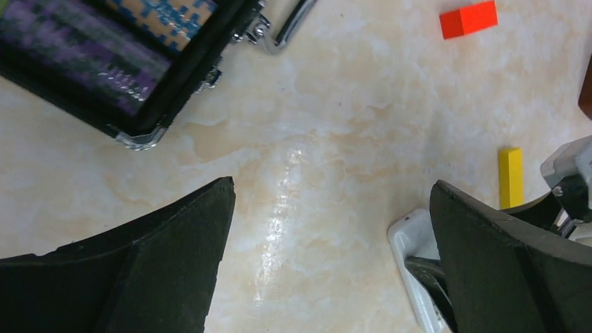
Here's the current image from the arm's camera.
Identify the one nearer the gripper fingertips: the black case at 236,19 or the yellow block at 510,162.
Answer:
The black case
